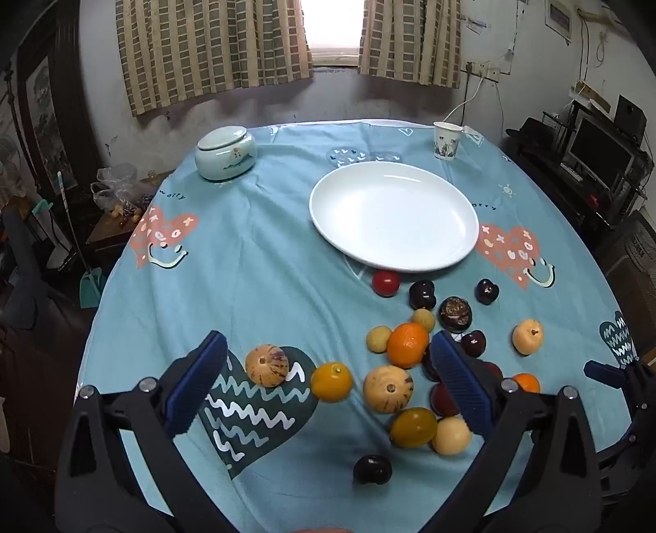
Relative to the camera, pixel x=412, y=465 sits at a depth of sixteen centimetres.
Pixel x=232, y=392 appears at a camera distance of twenty-one centimetres.
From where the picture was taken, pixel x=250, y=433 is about nineteen centimetres away.
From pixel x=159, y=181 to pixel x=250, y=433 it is one hundred twenty-eight centimetres.
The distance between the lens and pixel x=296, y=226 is thirty-six centimetres.
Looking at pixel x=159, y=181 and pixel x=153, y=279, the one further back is pixel x=159, y=181.
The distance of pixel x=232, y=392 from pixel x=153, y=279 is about nineteen centimetres.
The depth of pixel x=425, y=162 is fifty centimetres.
